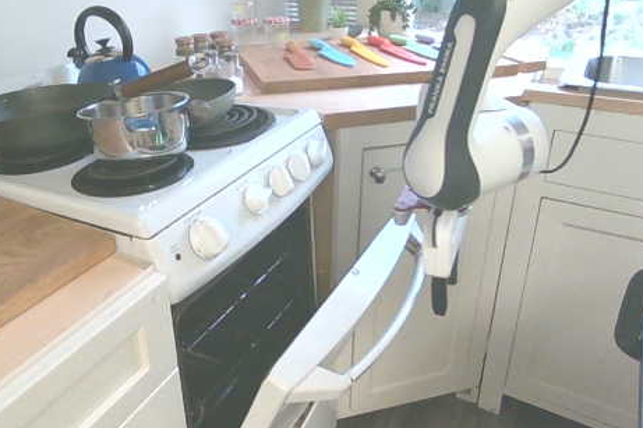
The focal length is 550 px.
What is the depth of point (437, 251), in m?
0.719
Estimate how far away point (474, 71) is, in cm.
56.0
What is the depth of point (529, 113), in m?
0.652
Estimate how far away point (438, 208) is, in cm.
72.6
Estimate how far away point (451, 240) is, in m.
0.746
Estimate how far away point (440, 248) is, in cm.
71.7
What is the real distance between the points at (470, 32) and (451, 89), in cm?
6.2
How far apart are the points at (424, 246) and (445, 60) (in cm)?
25.9
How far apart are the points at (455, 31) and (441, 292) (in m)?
0.390
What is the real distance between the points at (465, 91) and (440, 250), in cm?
23.9
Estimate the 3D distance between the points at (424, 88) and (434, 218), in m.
0.170
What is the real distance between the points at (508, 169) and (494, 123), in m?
0.055
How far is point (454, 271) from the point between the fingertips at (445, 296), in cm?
4.6
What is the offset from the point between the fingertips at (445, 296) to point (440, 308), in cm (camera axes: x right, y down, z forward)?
-2.4, 0.8, -4.4
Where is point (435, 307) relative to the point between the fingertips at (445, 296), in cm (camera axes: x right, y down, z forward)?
-2.9, 0.6, -4.2
